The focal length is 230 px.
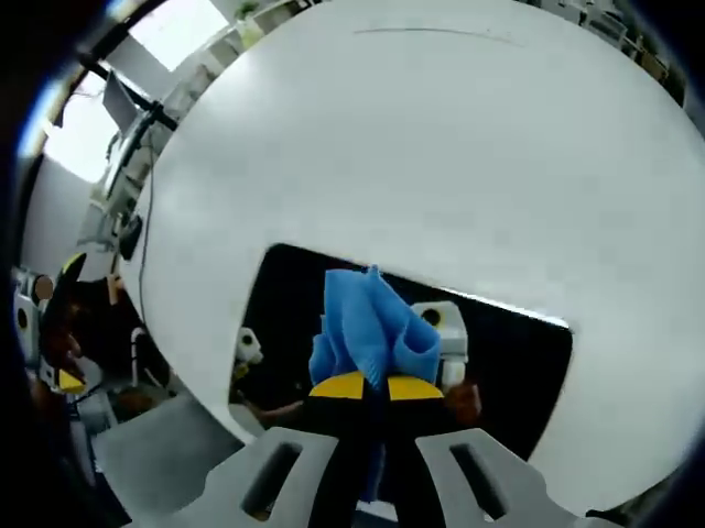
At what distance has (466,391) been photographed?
0.111 meters

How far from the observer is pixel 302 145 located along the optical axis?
192 millimetres

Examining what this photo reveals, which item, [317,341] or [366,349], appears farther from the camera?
[317,341]

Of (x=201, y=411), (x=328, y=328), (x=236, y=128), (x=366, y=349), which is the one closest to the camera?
(x=366, y=349)

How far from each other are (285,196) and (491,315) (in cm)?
17.7

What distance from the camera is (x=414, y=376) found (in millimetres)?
101

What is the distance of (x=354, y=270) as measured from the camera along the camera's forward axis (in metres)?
0.146

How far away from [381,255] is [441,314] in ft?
0.171

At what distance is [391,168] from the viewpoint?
6.29 inches

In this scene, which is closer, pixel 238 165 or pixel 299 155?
pixel 299 155

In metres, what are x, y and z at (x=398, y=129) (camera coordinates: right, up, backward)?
(0.028, 0.117, -0.167)

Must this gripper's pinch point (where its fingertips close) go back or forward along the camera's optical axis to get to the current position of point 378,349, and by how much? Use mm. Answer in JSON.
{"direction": "back", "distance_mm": 23}

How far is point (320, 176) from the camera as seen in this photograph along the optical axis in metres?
0.176

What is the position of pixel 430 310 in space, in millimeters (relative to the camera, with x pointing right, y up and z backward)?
(37, -23, -126)

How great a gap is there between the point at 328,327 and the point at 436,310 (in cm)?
6.1

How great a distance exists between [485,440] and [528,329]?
0.283 feet

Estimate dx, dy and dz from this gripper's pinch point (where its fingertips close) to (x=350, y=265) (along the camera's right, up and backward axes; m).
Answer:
(-0.020, 0.058, -0.020)

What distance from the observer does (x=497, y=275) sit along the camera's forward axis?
0.125 meters

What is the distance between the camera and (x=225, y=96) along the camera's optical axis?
30.7cm

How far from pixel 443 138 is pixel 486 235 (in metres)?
0.087

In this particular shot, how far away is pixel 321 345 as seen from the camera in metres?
0.128

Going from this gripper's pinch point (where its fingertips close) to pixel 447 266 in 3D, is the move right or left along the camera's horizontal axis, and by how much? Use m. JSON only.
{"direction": "right", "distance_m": 0.039}

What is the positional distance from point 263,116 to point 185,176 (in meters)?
0.161

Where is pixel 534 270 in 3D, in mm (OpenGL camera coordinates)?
(108, 0, -119)

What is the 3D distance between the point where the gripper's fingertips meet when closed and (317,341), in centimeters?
4.1

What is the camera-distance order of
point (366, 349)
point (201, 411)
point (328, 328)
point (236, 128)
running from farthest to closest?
1. point (236, 128)
2. point (201, 411)
3. point (328, 328)
4. point (366, 349)
